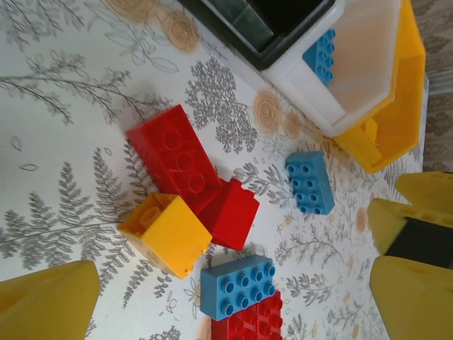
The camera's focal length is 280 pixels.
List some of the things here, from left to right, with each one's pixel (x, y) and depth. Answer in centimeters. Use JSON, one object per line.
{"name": "yellow toy block", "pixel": [163, 227], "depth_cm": 14.9}
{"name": "red toy block", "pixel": [178, 163], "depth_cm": 16.7}
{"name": "blue toy block", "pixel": [228, 289], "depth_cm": 19.8}
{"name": "red toy block", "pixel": [229, 217], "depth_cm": 18.3}
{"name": "red toy block", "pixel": [262, 320], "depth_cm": 22.6}
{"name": "black plastic bin", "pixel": [262, 31], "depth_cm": 19.2}
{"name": "blue toy block", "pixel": [308, 178], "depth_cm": 26.8}
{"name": "blue toy block", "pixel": [319, 58], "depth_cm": 28.4}
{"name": "white plastic bin", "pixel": [365, 40], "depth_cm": 29.3}
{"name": "yellow toy block", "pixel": [370, 127], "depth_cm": 35.3}
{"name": "yellow toy block", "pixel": [386, 218], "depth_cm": 19.1}
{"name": "yellow plastic bin", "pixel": [390, 130], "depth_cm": 36.1}
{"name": "yellow toy block", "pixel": [433, 190], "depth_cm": 23.9}

